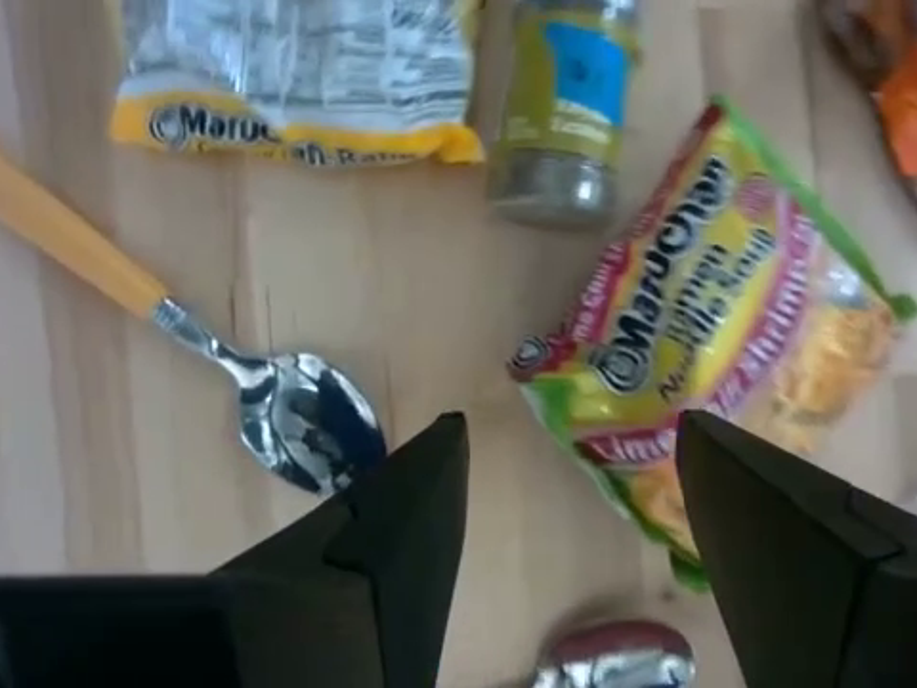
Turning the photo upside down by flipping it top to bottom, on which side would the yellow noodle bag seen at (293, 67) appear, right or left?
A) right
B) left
B
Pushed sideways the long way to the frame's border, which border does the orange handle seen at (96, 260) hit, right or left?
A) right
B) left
A
